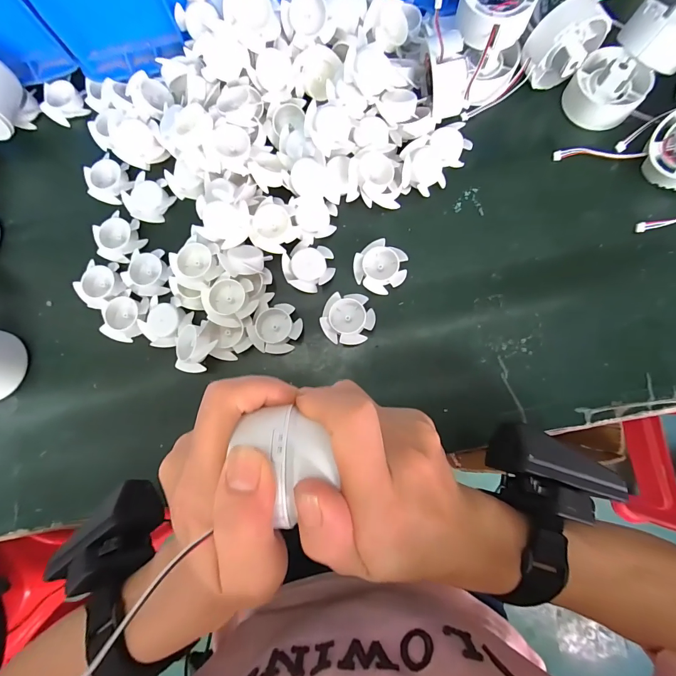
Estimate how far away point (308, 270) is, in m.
0.276
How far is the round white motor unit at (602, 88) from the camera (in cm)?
27.2
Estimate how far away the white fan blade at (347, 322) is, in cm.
27.0
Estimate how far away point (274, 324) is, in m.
0.267
